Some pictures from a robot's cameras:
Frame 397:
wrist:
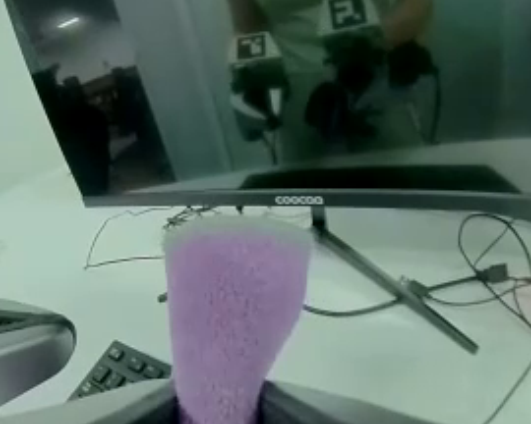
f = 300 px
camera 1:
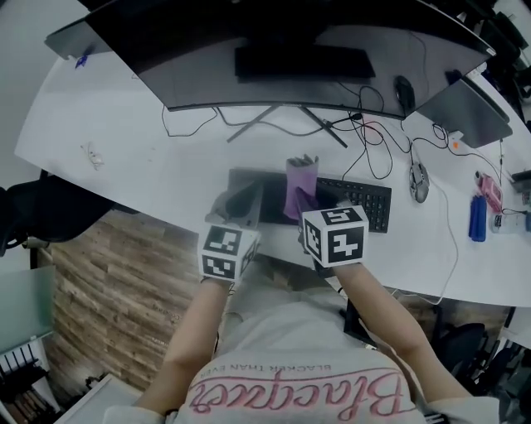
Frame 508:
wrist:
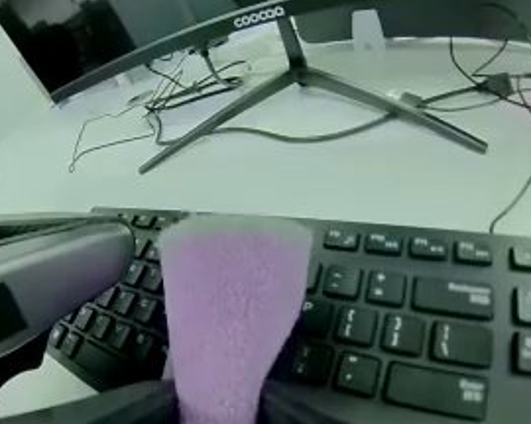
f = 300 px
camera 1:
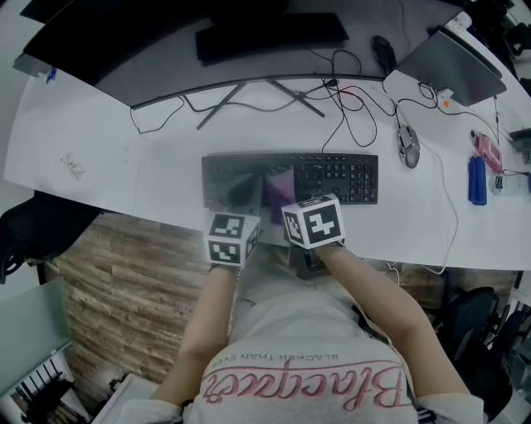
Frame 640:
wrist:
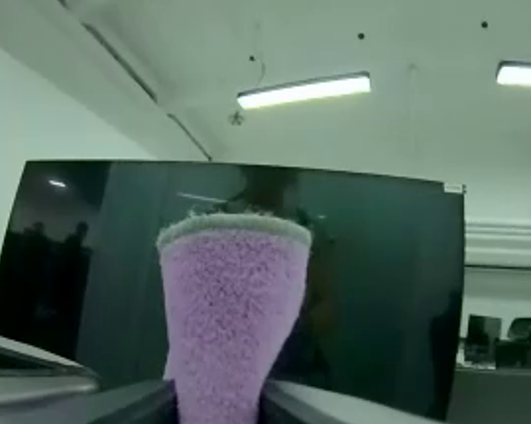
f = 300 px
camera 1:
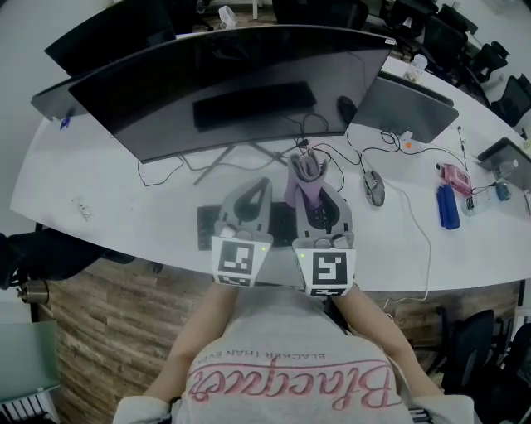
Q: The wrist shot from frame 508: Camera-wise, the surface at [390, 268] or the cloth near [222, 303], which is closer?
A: cloth near [222, 303]
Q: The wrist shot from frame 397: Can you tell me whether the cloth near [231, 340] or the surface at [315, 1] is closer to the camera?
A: cloth near [231, 340]
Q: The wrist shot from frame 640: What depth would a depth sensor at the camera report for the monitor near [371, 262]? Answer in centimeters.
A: 30.2
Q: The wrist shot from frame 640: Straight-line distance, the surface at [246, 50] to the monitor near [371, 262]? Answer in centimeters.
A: 313.6
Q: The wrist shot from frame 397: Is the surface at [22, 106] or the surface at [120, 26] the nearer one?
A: surface at [120, 26]
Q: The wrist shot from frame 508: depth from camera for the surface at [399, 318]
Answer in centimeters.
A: 11.3
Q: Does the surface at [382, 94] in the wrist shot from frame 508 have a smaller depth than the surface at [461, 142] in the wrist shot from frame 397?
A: no
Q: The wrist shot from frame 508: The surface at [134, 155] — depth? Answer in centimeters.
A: 36.7
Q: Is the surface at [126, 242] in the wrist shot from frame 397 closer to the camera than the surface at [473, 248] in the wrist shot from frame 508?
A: no
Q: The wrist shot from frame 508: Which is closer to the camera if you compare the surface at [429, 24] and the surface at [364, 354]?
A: surface at [364, 354]
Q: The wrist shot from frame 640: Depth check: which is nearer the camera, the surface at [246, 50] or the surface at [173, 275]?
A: surface at [173, 275]
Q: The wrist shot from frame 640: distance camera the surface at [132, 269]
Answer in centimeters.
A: 32.2
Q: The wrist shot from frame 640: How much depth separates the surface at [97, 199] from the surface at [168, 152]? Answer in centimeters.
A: 329.5
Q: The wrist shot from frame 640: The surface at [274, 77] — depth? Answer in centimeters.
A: 321.3
